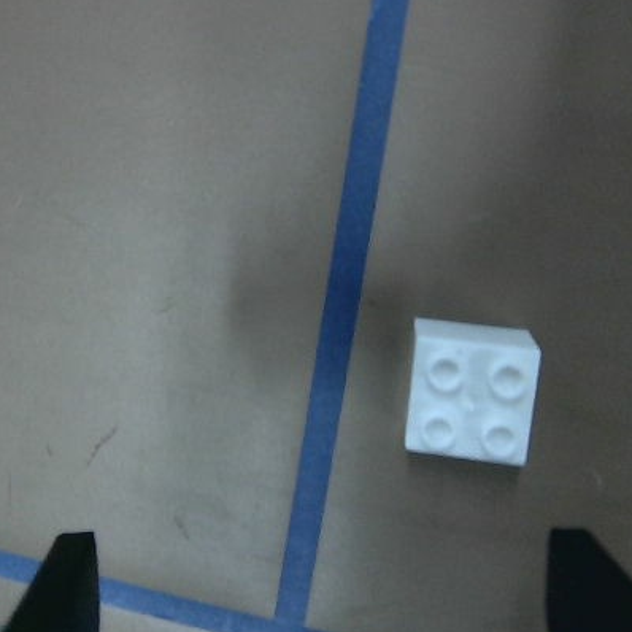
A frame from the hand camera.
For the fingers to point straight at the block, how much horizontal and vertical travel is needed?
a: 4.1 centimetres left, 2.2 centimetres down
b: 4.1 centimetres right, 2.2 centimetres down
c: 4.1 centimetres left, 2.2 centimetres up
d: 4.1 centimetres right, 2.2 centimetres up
d
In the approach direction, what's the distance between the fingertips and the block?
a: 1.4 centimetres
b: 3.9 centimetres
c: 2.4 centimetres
b
